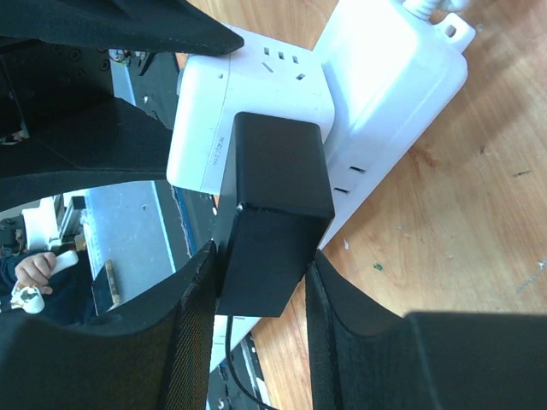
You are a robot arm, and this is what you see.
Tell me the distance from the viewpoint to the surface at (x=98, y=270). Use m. Close to 0.741 meters.
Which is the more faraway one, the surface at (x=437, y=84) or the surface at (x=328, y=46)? I think the surface at (x=328, y=46).
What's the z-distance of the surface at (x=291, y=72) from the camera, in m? About 0.139 meters from the camera.
